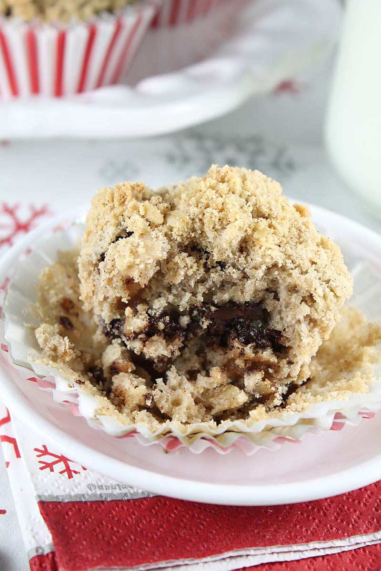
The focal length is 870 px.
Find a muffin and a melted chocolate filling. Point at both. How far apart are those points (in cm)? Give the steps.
Muffin: pixel (193, 300), depth: about 20.7 cm
Melted chocolate filling: pixel (215, 329), depth: about 20.9 cm
Difference across the image: about 0.9 cm
Depth difference = 20.9 - 20.7 = 0.2 cm
Straight-line distance = sqrt(difference across the image^2 + depth difference^2) = sqrt(0.9^2 + 0.2^2) = 0.9 cm
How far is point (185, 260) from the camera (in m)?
0.202
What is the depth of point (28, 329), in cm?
21.0
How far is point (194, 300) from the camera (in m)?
0.206
